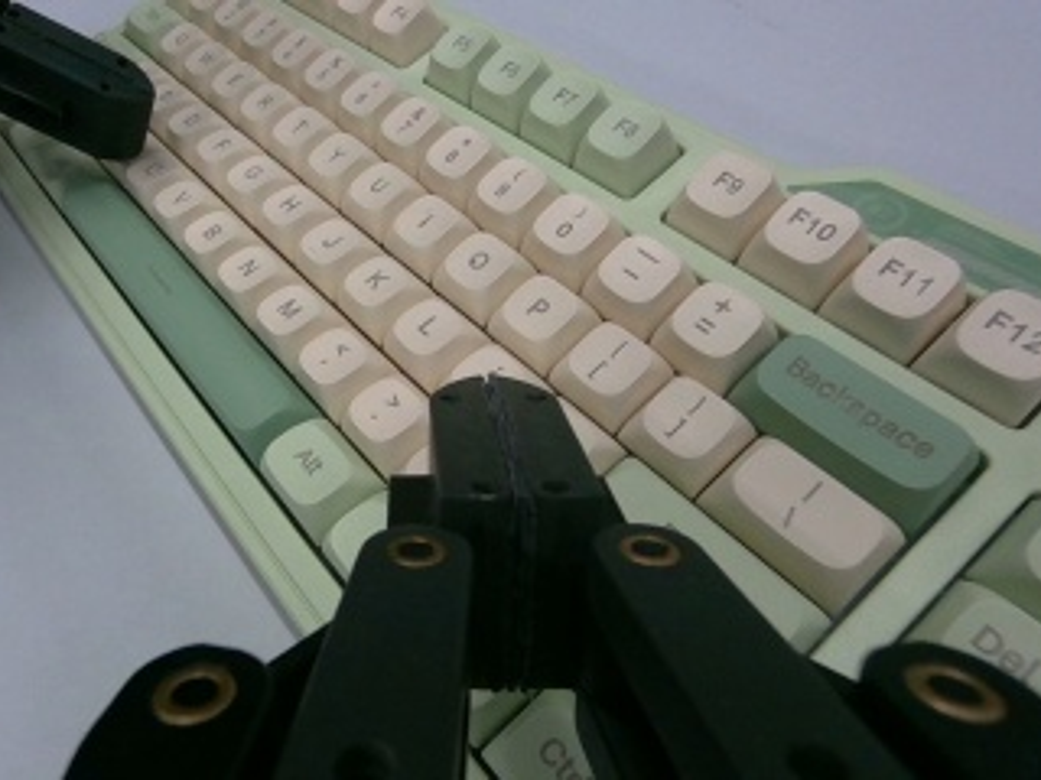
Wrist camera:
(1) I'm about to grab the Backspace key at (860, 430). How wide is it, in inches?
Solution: about 0.7 inches
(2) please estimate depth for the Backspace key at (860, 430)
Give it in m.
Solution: about 0.116 metres
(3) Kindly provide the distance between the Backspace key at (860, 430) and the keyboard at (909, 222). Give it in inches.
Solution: about 2.1 inches
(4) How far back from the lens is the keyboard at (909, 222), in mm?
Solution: about 140 millimetres
